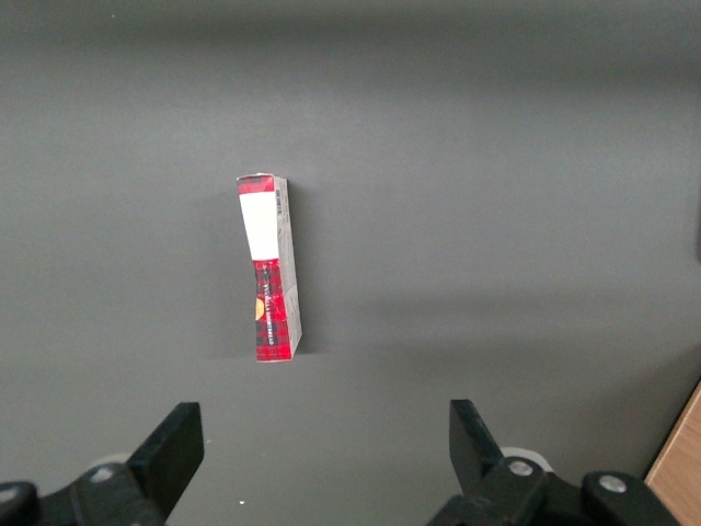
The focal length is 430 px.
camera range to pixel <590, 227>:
21.3 inches
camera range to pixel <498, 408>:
23.2 inches
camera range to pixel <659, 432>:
23.5 inches
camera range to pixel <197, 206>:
21.0 inches
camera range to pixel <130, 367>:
22.6 inches
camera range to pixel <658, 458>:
23.4 inches
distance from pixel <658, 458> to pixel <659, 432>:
1.4 inches
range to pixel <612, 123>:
20.4 inches
